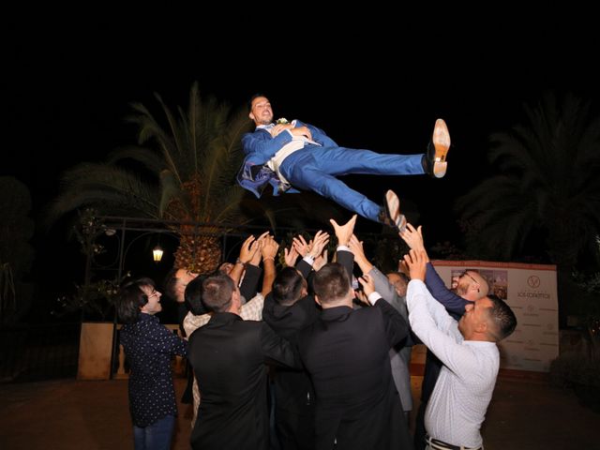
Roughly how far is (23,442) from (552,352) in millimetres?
9295

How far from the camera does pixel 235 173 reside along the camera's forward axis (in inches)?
439

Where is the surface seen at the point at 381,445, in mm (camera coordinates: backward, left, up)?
(-2844, -448, -1219)

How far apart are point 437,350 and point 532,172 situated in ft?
37.2

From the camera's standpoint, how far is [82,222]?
9117mm

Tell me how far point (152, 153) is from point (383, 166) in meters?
8.62

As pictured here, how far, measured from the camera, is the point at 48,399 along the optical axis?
7648 millimetres

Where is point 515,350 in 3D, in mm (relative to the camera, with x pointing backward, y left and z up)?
(-10289, -4298, -2500)

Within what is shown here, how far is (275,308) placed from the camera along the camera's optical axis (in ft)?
10.9

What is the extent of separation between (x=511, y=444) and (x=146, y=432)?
4657mm

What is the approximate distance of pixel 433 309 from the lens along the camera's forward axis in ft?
11.6

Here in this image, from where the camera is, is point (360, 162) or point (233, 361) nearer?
point (233, 361)

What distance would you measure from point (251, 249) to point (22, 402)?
5271mm

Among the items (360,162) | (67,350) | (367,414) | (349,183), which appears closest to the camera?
(367,414)

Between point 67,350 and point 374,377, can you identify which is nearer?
point 374,377

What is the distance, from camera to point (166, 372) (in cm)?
374

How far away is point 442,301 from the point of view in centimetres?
378

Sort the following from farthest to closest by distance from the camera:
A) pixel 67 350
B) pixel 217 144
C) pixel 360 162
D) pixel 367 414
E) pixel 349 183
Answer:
pixel 349 183
pixel 67 350
pixel 217 144
pixel 360 162
pixel 367 414

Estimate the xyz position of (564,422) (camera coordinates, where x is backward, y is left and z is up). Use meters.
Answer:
(-7.37, -3.79, -2.82)

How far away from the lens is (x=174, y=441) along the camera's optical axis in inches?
231

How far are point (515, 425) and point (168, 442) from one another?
5309 mm

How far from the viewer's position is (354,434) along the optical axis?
2811mm

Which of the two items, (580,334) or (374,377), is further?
(580,334)
